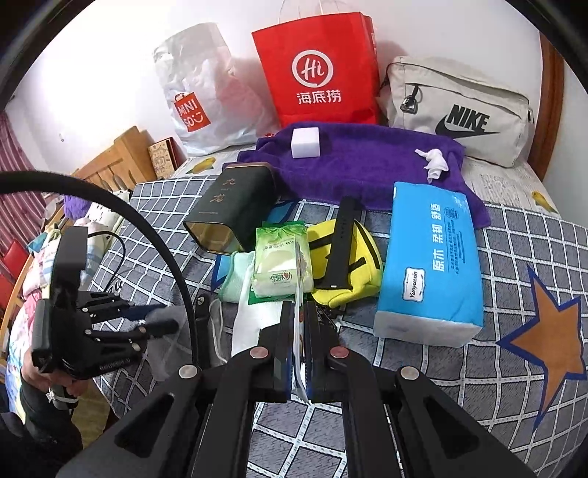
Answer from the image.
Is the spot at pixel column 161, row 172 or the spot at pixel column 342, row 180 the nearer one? The spot at pixel column 342, row 180.
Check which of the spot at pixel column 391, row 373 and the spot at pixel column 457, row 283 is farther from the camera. The spot at pixel column 457, row 283.
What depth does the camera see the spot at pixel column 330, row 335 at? About 3.6 inches.
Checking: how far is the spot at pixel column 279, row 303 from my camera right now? About 7.8 inches.
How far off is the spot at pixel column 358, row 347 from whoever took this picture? About 7.0 inches.
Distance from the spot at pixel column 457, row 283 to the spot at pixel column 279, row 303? About 5.9 inches.
